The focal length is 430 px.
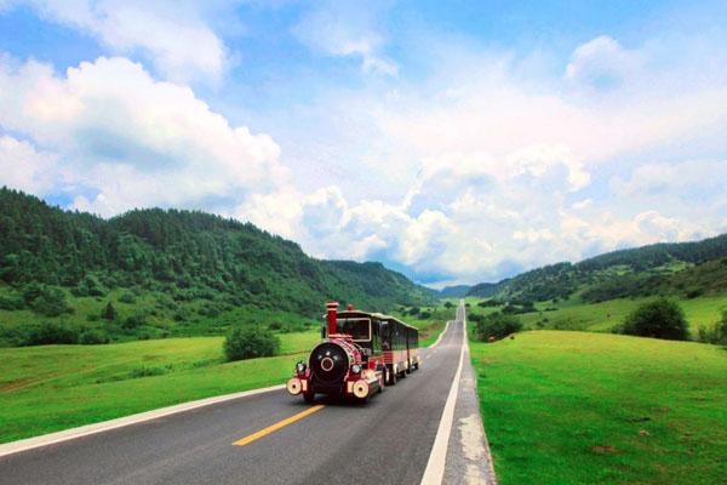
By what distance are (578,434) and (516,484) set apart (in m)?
5.30

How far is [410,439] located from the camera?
10656 mm

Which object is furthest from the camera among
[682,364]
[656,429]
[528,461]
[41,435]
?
[682,364]

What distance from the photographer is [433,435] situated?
11.1 metres

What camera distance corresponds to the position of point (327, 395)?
16984 millimetres

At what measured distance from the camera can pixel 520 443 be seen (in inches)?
411

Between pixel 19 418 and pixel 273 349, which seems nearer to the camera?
pixel 19 418

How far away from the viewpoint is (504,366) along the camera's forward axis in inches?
1387

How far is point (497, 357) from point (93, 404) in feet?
129

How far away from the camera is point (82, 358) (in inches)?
2670

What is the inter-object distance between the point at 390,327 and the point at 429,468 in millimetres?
15129

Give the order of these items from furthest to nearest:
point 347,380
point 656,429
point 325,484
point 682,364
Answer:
point 682,364, point 347,380, point 656,429, point 325,484

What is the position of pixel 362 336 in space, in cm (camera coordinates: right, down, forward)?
(-3, 427, 1956)

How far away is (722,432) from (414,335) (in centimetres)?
2352

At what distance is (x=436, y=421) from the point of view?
42.6ft

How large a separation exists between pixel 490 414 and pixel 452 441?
14.9 ft

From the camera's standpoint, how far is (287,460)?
28.4ft

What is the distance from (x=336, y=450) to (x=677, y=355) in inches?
1718

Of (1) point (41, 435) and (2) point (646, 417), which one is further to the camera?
(2) point (646, 417)

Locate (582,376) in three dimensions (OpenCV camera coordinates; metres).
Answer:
(13.65, 8.36, 26.83)

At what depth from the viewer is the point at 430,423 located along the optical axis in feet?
41.4

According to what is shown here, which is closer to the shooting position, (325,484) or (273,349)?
(325,484)

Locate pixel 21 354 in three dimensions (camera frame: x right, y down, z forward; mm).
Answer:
(-55304, 18109, 69438)
